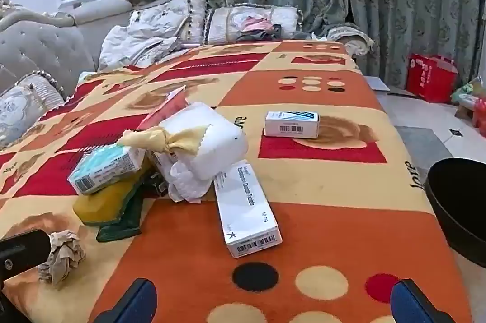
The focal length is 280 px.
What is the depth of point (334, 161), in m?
0.33
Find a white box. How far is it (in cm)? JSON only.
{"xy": [295, 125], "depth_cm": 36.7}
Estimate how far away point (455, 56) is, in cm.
177.8
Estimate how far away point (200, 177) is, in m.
0.25
